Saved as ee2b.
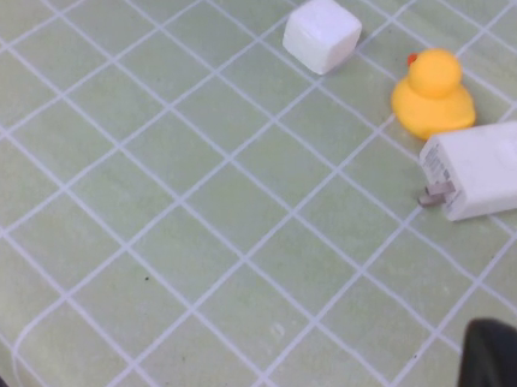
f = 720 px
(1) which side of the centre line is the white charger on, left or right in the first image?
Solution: right
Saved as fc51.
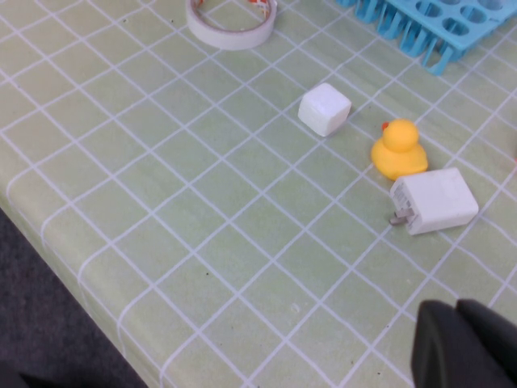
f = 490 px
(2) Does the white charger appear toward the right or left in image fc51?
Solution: right
